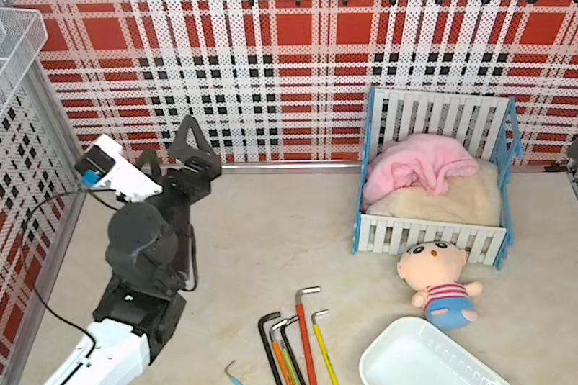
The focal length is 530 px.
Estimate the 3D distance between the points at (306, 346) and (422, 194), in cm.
37.1
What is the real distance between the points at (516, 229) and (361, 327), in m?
0.343
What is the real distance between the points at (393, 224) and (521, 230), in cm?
23.5
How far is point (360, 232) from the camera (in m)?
1.040
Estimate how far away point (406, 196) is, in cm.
102.8
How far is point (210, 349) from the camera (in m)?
0.938
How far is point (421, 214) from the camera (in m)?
1.011
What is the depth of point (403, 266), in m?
0.986
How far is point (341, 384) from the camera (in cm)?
91.1
